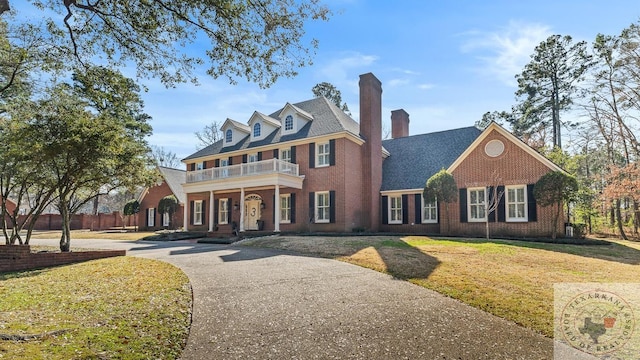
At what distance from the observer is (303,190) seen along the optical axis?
21.6 meters

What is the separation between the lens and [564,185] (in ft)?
48.7

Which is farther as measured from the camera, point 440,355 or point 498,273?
point 498,273

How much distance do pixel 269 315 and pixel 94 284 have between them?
409 cm

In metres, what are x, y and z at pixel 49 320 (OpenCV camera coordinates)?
(-3.52, 1.83, 4.89)

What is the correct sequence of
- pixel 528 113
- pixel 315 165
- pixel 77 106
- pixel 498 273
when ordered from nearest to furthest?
pixel 498 273 < pixel 77 106 < pixel 315 165 < pixel 528 113

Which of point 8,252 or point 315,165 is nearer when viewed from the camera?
point 8,252

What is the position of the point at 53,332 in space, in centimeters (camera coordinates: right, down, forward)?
(-309, 177, 435)

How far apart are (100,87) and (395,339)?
23.7 ft

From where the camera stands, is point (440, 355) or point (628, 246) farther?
point (628, 246)

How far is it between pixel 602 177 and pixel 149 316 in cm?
2708

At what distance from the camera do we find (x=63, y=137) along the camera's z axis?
400 inches

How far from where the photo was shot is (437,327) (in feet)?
17.1

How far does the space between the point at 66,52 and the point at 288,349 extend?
6.81 meters

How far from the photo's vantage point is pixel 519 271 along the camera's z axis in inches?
351

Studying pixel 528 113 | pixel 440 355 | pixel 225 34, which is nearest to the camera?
pixel 440 355

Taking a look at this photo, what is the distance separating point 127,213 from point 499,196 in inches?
1105

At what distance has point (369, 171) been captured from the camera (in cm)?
2192

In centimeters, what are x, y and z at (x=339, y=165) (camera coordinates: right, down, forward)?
(105, -78, 2027)

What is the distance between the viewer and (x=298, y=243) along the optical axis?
572 inches

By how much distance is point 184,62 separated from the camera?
24.5 feet

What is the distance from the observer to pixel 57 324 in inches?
186

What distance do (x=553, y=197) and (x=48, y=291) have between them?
16550mm
